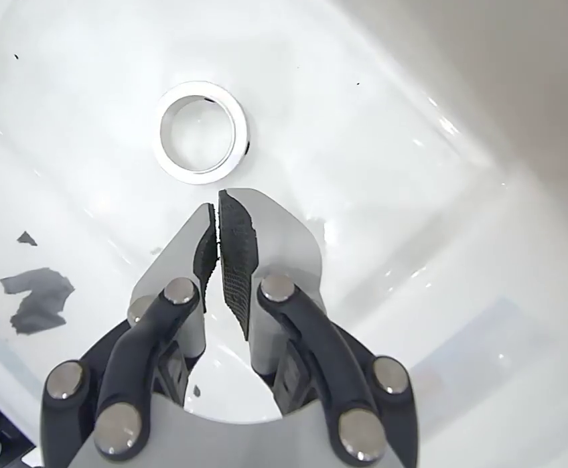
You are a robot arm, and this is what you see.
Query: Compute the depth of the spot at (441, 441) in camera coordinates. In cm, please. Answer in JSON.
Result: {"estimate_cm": 19.9}
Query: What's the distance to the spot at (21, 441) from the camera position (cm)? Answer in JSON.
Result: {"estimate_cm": 57.3}
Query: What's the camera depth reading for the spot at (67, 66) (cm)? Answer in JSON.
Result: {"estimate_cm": 15.9}
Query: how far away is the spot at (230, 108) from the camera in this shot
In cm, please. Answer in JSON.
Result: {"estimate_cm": 15.6}
